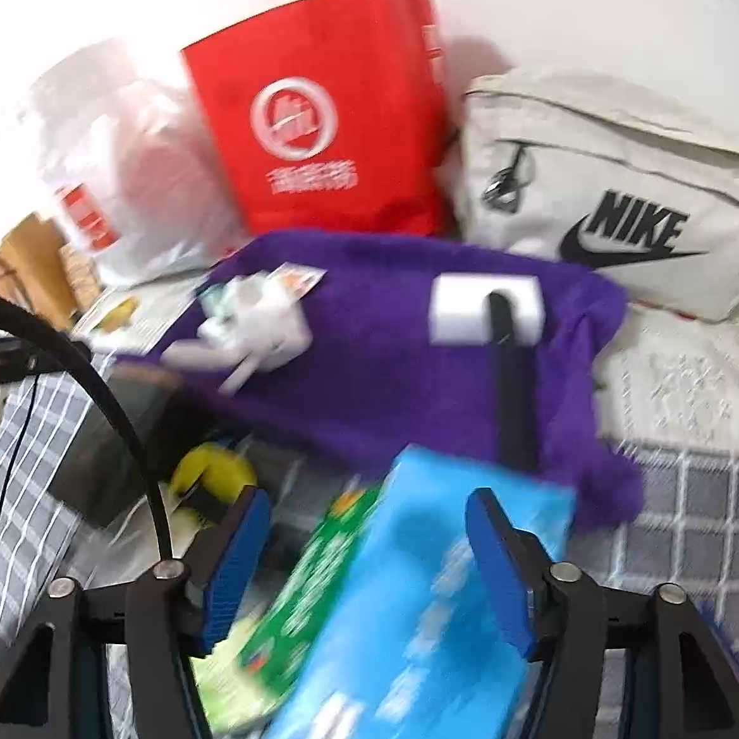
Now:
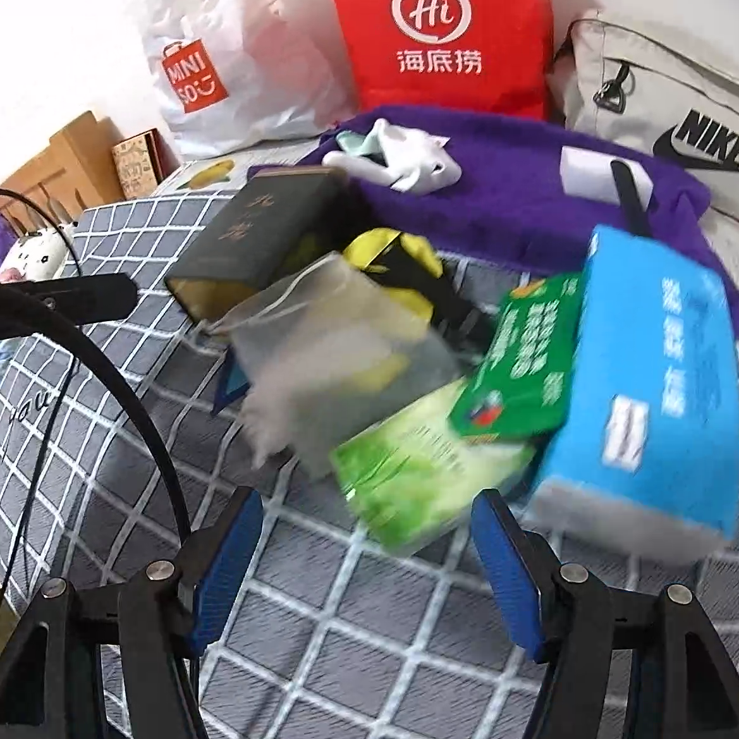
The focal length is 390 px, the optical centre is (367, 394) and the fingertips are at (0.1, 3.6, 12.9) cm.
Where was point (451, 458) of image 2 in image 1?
[231, 688]
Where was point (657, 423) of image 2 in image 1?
[370, 721]
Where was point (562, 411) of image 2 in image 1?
[288, 692]
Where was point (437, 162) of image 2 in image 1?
[279, 337]
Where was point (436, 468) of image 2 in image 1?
[220, 693]
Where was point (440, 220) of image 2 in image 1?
[269, 426]
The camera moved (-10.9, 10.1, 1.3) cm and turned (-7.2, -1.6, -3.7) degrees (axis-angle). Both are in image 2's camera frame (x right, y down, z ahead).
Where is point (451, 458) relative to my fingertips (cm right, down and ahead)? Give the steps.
In image 1: (231, 688)
Lens distortion: too large to triangulate
Depth ≈ 15.5 cm
Right of the camera = (x − centre x) × depth / focal length = (451 − 367) × 15.5 / 390 = 3.3 cm
Down from the camera = (y − centre y) × depth / focal length = (458 − 394) × 15.5 / 390 = 2.5 cm
Offset = (right, down, depth) − fingertips = (3.3, 2.5, 15.5) − (0.1, 3.6, 12.9) = (3.2, -1.1, 2.6) cm
If I closed now, would that point be between the fingertips? no
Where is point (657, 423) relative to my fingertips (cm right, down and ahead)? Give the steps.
In image 1: (370, 721)
Lens distortion: too large to triangulate
Depth ≈ 11.4 cm
Right of the camera ≈ 10.7 cm
Down from the camera ≈ 1.1 cm
Offset = (right, down, depth) − fingertips = (10.7, 1.1, 11.4) − (0.1, 3.6, 12.9) = (10.6, -2.5, -1.5) cm
If I closed now, would that point be between the fingertips? no
